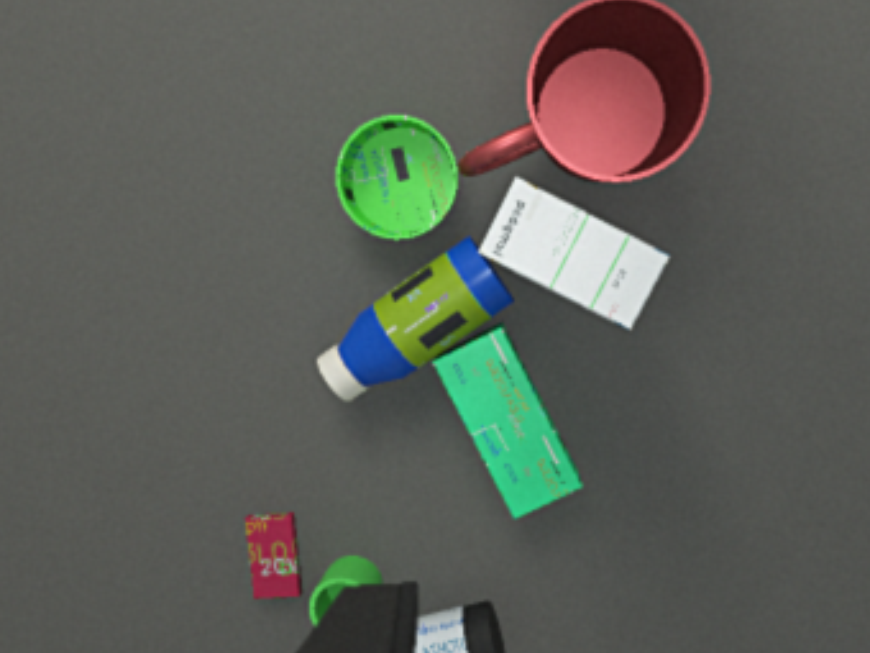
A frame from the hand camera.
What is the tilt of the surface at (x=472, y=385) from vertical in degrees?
90°
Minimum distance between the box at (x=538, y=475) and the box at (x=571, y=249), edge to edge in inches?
1.4in
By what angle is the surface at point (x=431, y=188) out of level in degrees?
0°
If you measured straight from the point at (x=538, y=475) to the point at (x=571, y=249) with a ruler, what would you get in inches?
6.9in
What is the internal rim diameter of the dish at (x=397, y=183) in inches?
2.4in
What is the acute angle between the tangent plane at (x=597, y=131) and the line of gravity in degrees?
90°
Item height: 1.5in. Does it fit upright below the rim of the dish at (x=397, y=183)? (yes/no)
No
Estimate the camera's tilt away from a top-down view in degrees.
9°
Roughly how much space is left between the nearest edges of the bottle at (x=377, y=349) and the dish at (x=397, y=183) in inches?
0.6in
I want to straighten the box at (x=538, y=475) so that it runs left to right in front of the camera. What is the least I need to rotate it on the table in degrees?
63°
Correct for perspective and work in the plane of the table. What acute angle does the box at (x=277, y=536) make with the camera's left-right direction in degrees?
85°
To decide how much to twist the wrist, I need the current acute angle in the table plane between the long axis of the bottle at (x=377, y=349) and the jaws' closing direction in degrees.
35°
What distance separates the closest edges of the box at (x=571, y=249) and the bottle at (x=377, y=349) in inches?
0.2in
